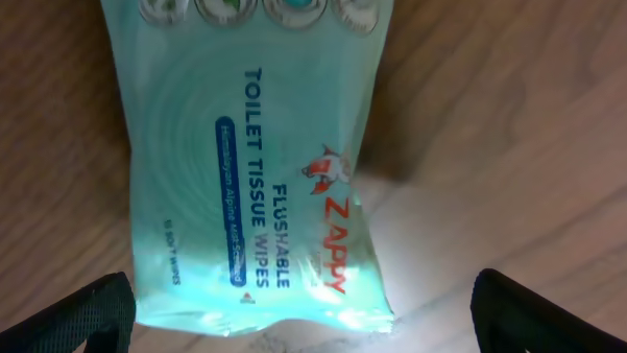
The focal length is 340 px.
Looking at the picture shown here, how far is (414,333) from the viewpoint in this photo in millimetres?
149

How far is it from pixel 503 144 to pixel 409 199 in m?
0.04

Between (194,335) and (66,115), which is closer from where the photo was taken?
(66,115)

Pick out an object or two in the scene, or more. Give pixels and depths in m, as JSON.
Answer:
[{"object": "wipes pack", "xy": [261, 166], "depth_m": 0.084}]

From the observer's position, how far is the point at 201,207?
0.287 feet

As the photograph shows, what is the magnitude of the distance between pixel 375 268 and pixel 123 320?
0.07 metres

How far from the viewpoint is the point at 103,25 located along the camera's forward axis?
0.333ft

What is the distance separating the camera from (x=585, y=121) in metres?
0.13

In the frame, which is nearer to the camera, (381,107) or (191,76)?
(191,76)

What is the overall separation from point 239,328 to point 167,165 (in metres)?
0.06

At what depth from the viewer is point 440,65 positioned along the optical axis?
0.12m

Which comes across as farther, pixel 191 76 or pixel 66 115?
pixel 66 115

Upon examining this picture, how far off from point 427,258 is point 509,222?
37mm

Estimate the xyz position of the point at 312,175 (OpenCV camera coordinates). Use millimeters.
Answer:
(0, 0, 85)

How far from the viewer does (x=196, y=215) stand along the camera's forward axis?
8.8cm

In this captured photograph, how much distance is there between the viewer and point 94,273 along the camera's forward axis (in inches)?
4.83

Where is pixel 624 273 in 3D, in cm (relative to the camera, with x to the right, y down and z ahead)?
(14.3, 4.4, 15.5)

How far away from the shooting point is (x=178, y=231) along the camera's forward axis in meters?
0.09
